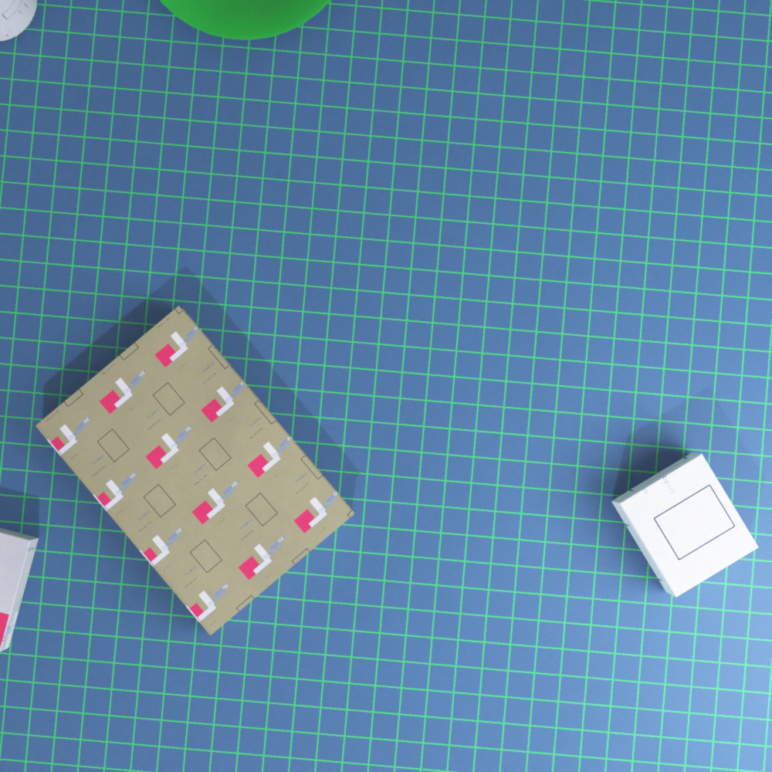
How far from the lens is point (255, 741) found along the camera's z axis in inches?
47.45

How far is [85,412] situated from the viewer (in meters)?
1.189

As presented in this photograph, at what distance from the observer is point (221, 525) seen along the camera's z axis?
118.6 centimetres

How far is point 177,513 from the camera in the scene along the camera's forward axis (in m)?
1.186

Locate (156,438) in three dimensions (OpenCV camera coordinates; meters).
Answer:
(-0.172, 0.040, 1.188)

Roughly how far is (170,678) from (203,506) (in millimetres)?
137

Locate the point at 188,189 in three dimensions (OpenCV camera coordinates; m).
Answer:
(-0.152, -0.151, 1.221)

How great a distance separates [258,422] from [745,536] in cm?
37.0

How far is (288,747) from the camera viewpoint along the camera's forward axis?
1.205 meters

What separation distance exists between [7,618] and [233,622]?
168 mm

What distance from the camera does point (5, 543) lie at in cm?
118.4

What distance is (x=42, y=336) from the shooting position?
121.7cm

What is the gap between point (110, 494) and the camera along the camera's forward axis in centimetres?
118.6

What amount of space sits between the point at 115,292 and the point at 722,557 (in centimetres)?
49.9
